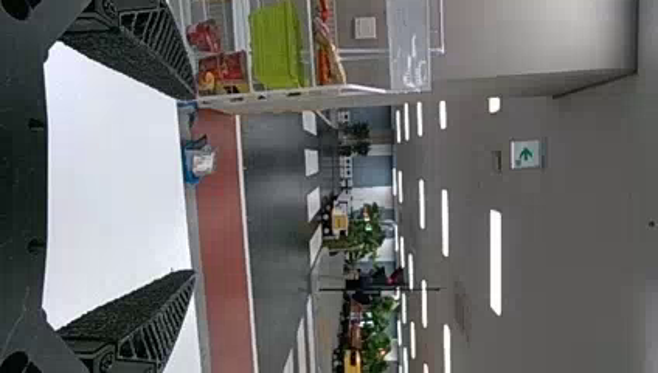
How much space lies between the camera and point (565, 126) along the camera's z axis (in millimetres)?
2609

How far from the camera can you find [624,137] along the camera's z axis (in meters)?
2.029

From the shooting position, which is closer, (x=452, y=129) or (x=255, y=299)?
(x=255, y=299)

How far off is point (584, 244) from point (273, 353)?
340.2 cm

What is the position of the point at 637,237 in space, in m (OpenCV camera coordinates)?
(1.832, 0.309, 1.980)

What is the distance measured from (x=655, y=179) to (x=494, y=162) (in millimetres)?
2184

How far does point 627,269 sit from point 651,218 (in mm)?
387

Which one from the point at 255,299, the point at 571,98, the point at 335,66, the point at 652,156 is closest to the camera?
the point at 335,66

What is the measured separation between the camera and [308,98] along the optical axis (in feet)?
7.793

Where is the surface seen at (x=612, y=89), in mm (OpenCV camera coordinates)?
(1796, -607, 2111)

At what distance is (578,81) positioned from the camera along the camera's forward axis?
216.8 cm

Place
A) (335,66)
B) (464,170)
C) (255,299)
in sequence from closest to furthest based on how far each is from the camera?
(335,66) < (255,299) < (464,170)

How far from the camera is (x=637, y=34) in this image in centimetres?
189.8

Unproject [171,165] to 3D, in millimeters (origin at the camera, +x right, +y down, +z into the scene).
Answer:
(-255, -32, 541)

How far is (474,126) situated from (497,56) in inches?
116.97

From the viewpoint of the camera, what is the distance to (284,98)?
236.5 centimetres

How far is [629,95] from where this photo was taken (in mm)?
1978

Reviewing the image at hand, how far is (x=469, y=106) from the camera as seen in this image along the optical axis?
491.8cm

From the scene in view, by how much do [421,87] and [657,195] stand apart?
57.76 inches

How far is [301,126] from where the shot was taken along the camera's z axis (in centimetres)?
660.6

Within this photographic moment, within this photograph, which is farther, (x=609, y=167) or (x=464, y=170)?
(x=464, y=170)

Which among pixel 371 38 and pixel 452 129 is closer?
pixel 371 38

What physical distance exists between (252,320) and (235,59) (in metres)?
2.652
